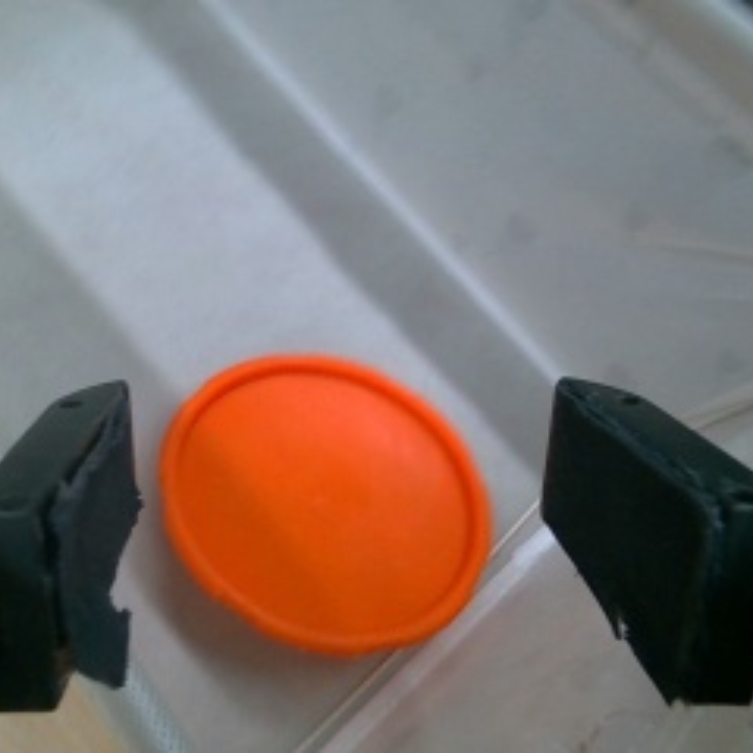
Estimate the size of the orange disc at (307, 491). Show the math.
Physical size ≈ 14.5 cm
Edge pixels: (184, 406), (465, 601)
Size in pixels = sqrt((465 - 184)^2 + (601 - 406)^2) = 342 px
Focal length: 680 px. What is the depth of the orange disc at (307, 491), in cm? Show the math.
Distance = focal length * physical size / size in pixels = 680 * 14.5 / 342 = 28.8 cm
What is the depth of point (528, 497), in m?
0.346
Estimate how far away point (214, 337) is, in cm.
34.7
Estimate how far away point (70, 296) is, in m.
0.341
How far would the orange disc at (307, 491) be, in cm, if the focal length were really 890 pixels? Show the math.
Distance = focal length * physical size / size in pixels = 890 * 14.5 / 342 = 37.7 cm
